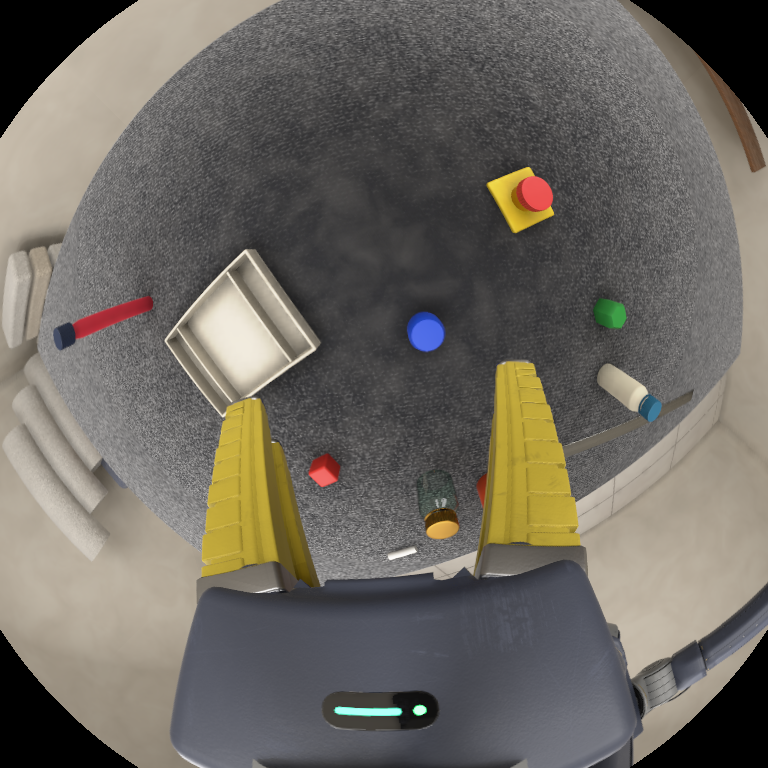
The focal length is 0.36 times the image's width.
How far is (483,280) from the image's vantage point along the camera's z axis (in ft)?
0.924

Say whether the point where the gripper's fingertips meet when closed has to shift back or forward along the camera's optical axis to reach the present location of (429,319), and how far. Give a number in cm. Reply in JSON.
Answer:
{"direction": "forward", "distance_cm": 13.0}

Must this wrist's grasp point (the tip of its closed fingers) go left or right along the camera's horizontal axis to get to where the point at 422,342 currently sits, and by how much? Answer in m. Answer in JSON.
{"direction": "right", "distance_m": 0.042}

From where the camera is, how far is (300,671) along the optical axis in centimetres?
2.8

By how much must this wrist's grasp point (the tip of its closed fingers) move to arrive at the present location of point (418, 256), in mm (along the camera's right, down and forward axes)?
(39, -153, 127)

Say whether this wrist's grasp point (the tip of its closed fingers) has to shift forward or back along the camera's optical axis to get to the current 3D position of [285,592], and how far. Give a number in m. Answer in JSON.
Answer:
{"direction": "back", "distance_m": 0.099}

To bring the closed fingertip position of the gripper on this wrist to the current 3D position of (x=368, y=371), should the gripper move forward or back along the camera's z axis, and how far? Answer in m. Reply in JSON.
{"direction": "forward", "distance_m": 0.186}

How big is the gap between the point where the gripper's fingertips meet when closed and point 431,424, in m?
0.231

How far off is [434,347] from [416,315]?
4.1cm

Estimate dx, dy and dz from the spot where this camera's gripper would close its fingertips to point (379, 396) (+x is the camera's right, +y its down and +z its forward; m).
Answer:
(-0.004, 0.001, 0.200)

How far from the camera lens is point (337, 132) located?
20.9cm

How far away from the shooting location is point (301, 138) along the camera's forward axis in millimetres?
210

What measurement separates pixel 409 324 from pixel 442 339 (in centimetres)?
4.0

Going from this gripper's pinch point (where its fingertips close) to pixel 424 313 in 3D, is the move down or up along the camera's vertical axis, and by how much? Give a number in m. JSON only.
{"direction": "up", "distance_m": 0.092}

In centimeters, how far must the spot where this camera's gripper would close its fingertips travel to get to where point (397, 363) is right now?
18.6

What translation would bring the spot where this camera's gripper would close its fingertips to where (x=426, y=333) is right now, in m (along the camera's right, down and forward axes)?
(0.046, -0.068, 0.136)

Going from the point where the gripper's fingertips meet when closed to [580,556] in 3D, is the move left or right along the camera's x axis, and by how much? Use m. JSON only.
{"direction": "right", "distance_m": 0.044}

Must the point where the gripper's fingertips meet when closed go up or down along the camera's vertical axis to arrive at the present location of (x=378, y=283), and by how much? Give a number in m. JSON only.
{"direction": "up", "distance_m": 0.125}

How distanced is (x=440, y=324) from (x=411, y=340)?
3.5 cm

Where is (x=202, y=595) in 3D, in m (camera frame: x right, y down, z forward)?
(-0.043, 0.050, 0.041)
